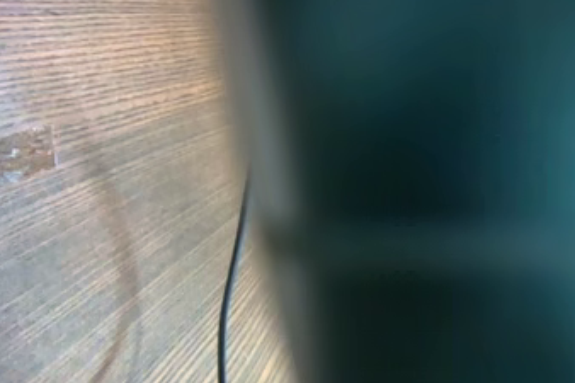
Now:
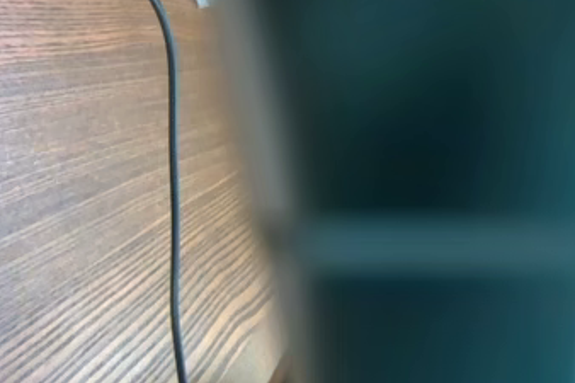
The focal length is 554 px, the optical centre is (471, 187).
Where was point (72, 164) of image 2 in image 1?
[184, 216]
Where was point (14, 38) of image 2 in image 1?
[154, 97]
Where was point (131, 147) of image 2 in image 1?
[226, 192]
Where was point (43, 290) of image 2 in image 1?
[154, 345]
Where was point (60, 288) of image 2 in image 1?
[165, 341]
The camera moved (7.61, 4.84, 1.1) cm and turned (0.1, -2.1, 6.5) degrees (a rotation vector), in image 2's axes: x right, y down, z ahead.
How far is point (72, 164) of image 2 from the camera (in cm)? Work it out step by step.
Same point in image 1: (184, 216)
Lens distortion: small
Without the rotation = (184, 216) rotated by (-0.1, 2.1, -6.5) degrees = (214, 247)
Parallax in x = 214 − 72 = 142 px
Pixels from centre = 214 − 471 = -257 px
Depth = (focal length × move right − pixels from centre × move ahead) ÷ parallax = (554 × 7.61 − (-257) × 1.1) ÷ 142 = (4215.94 − (-282.7)) ÷ 142 = 4498.64 ÷ 142 = 31.7 cm
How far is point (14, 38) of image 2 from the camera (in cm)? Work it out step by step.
Same point in image 1: (154, 97)
Lens distortion: too large to triangulate
Depth by eye ≈ 27.9 cm
